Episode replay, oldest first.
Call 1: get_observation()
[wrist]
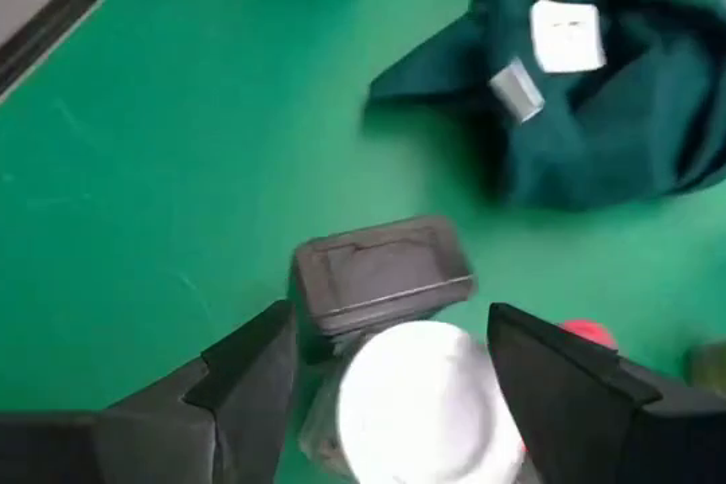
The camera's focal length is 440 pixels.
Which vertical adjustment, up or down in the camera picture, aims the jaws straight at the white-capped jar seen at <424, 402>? down
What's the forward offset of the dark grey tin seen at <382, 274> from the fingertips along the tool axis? 33 mm
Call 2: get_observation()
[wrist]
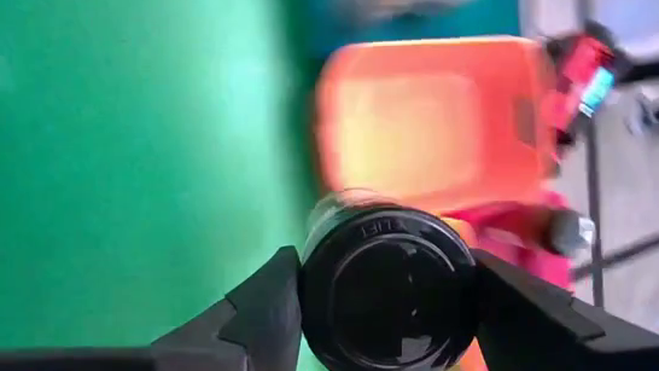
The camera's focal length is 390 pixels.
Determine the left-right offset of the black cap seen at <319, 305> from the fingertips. left 18 mm
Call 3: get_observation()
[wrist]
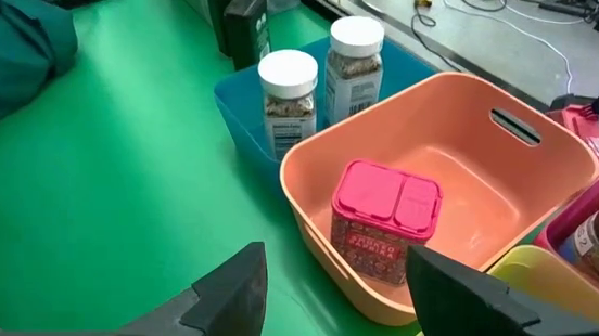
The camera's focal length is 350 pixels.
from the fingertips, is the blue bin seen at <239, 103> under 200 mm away no
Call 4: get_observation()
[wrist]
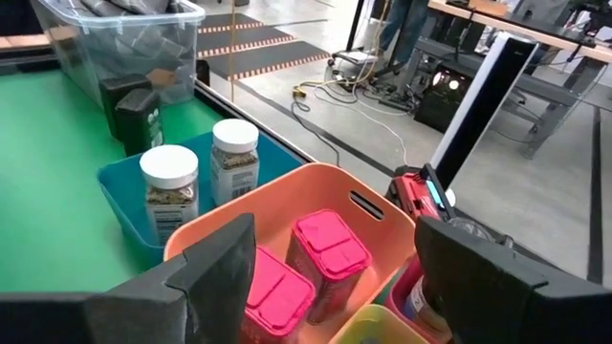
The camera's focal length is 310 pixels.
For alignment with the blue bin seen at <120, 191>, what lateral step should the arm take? left 210 mm
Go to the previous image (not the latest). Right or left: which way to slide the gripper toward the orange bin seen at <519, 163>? right
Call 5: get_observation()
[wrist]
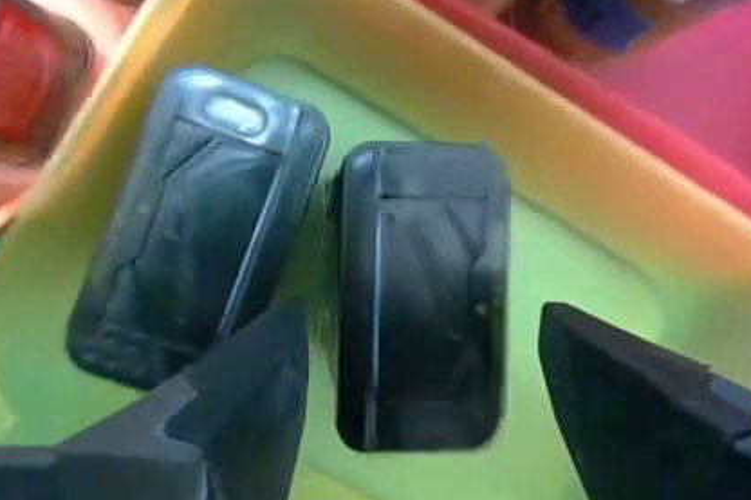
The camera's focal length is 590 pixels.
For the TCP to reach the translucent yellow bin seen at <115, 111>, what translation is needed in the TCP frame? left 64 mm, then up 35 mm, then forward 23 mm
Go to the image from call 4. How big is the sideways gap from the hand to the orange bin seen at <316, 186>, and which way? left 6 mm
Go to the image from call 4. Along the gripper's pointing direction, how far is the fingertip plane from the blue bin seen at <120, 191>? 199 mm
